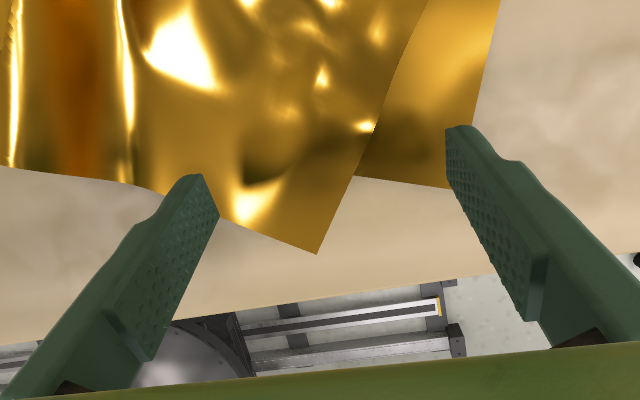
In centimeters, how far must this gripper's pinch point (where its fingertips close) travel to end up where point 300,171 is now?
2.3

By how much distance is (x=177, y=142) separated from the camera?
0.550 ft

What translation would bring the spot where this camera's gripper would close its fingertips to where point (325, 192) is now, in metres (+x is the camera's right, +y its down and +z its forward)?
(0.001, 0.007, 0.024)

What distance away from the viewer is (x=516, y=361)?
4.3 centimetres

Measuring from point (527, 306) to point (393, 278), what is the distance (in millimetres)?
102

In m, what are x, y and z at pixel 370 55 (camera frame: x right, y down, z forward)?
(0.021, -0.060, 0.149)

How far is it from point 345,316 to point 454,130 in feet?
3.163

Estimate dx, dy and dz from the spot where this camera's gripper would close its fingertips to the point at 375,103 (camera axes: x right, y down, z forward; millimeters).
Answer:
(23, -31, 10)

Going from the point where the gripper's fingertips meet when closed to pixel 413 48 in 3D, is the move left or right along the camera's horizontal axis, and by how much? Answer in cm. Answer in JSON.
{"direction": "right", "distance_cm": 3.7}

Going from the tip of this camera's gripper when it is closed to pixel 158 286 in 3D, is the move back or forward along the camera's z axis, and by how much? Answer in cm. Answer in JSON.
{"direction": "back", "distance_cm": 4.1}

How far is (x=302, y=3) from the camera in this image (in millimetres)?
141

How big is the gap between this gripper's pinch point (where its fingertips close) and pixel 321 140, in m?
0.022

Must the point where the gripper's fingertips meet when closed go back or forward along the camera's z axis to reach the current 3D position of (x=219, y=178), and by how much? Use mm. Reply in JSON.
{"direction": "forward", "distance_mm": 27}

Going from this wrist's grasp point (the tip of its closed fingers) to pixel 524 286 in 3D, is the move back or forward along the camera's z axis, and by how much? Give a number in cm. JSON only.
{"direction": "back", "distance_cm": 6.5}

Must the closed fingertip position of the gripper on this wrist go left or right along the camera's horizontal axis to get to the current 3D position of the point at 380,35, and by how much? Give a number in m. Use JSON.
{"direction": "right", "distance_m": 0.023}

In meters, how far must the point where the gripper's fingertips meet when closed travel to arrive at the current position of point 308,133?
0.024

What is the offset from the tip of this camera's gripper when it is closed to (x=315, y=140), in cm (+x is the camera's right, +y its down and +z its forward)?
(-0.3, -1.6, 1.4)

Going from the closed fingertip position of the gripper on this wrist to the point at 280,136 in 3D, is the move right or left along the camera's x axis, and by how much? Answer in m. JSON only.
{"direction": "left", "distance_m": 0.019}

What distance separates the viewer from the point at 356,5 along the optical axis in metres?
0.143
